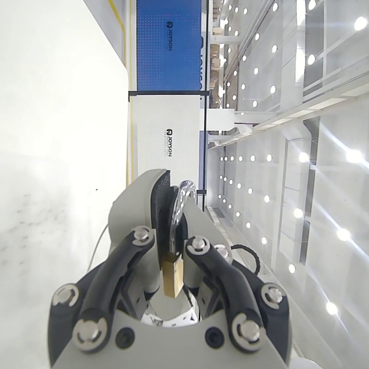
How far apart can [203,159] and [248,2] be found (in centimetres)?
526.7

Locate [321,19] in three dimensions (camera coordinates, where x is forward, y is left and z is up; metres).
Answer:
(4.079, -2.693, 3.239)

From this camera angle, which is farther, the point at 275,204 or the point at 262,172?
the point at 262,172

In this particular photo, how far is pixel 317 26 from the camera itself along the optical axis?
164.52 inches

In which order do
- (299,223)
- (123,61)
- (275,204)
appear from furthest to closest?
(275,204)
(299,223)
(123,61)

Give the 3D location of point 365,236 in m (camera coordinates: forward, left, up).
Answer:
(3.245, -2.829, -0.814)

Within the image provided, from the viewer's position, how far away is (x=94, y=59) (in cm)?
37.8

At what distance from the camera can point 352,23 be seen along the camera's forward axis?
346.5 centimetres

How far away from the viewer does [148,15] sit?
9.217 ft

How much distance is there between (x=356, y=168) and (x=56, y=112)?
430.1 centimetres

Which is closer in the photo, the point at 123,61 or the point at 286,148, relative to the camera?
the point at 123,61

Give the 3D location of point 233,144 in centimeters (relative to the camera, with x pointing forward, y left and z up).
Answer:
(656.8, -150.1, 124.3)

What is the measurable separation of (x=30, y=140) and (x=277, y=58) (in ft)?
20.54

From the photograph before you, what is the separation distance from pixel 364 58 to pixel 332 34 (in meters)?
0.87

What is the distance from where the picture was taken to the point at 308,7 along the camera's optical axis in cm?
434.8

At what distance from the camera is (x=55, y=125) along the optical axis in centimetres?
26.9

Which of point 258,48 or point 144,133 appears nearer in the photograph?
point 144,133

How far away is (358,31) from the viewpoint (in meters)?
3.40

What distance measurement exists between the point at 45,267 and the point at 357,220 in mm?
4334

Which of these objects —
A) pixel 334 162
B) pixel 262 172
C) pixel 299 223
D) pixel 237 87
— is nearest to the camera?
pixel 334 162

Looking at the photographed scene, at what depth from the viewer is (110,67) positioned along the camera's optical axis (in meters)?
0.46

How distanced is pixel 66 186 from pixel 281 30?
20.930 feet

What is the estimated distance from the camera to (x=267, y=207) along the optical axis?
550.5cm
